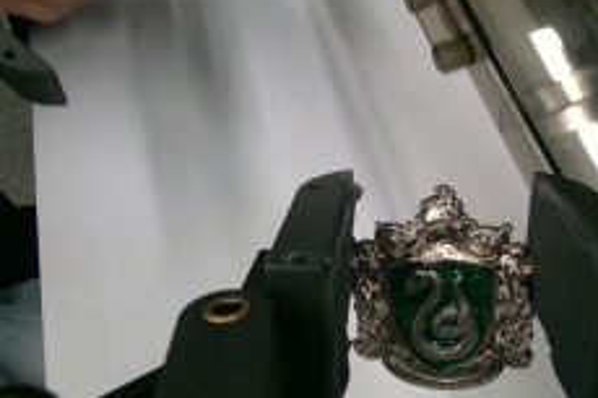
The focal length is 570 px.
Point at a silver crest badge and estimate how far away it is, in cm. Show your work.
Location: (443, 310)
Endpoints: (444, 185), (444, 386)
Apparent size = 386 - 185 = 201 px
True size ~ 3.1 cm
Depth = focal length * true size / apparent size = 570 * 3.1 / 201 = 8.8 cm
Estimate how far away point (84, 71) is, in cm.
29.6
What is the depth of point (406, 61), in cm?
27.7
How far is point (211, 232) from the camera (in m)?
0.25
